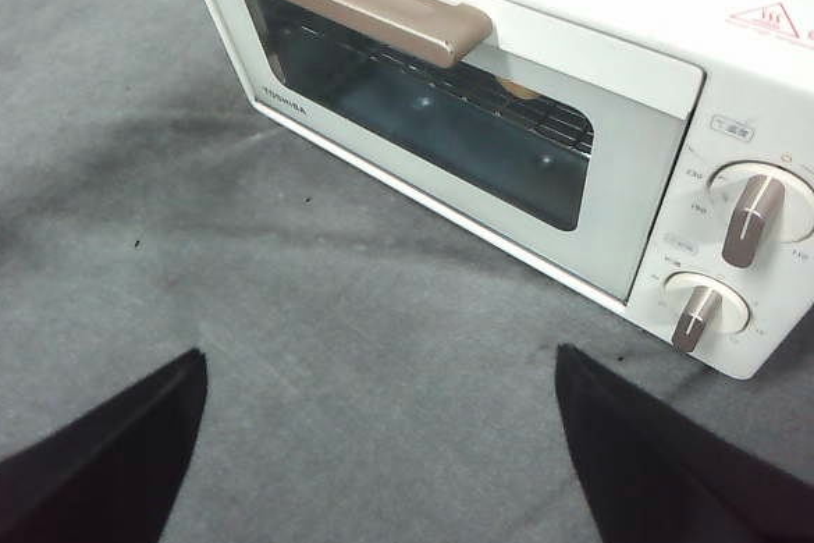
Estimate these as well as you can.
<question>How far apart sideways are the gripper tips and the handle near (x=434, y=31), and in what direction? Tell me briefly.</question>
<answer>2.1cm to the right, roughly.</answer>
<question>Would the hand remain short of the handle near (x=434, y=31) following a 30cm forward move along its axis? Return a boolean.</question>
<answer>false</answer>
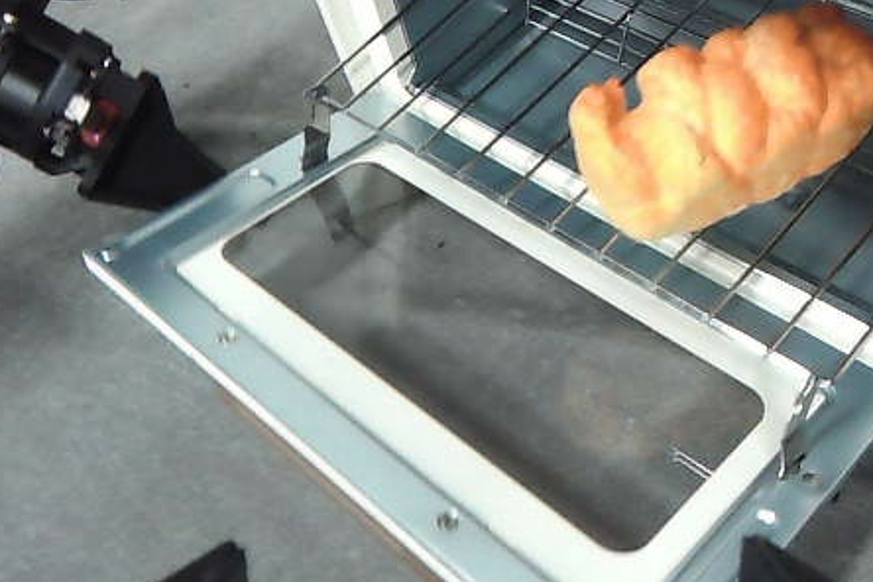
<question>How far apart sideways are the gripper tips and the bread, and in what direction? Tell me briefly.</question>
<answer>7.7cm to the right, roughly.</answer>
<question>Would the hand remain short of the oven following a 10cm forward move along its axis? Return a boolean.</question>
<answer>true</answer>
